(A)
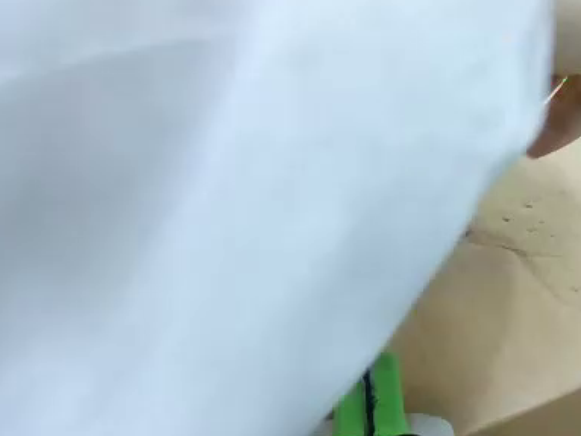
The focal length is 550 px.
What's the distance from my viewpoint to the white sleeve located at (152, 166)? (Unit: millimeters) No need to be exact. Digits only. 76
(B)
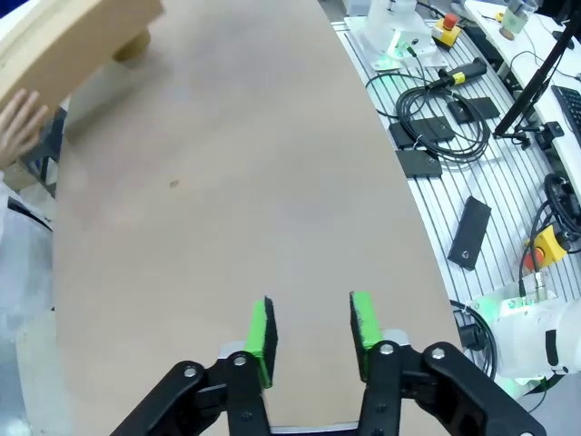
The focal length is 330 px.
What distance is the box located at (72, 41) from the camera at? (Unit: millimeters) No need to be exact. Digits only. 372
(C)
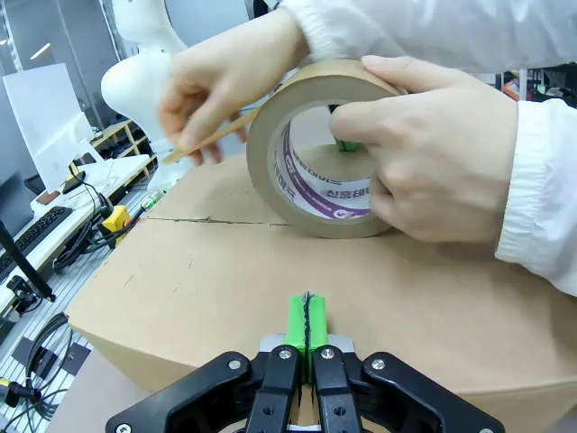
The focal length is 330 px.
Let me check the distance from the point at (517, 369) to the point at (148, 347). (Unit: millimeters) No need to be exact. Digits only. 198
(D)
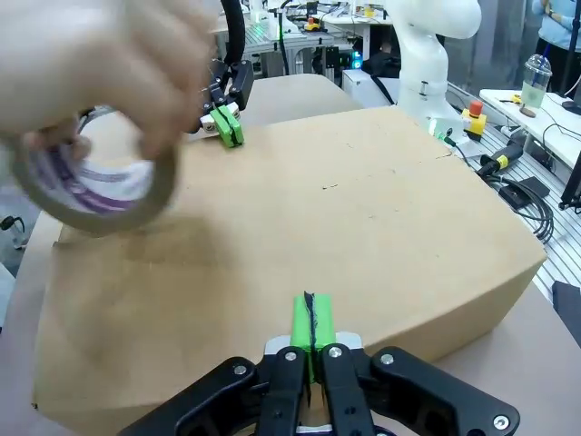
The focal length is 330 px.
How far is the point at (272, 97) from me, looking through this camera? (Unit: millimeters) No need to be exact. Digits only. 653
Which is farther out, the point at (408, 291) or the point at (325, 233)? point at (325, 233)
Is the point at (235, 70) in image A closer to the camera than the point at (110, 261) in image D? Yes
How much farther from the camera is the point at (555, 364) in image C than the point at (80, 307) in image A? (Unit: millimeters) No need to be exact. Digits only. 31
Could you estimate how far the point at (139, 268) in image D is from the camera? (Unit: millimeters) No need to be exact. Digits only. 200
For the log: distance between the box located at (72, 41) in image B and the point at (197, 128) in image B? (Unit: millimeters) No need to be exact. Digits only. 264
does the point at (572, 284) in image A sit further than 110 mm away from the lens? Yes
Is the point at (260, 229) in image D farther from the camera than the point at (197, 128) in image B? No
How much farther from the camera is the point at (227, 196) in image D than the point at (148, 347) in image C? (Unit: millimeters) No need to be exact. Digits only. 75
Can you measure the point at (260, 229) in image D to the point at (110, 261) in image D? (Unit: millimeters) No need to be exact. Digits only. 109
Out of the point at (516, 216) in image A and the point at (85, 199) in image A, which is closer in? point at (85, 199) in image A
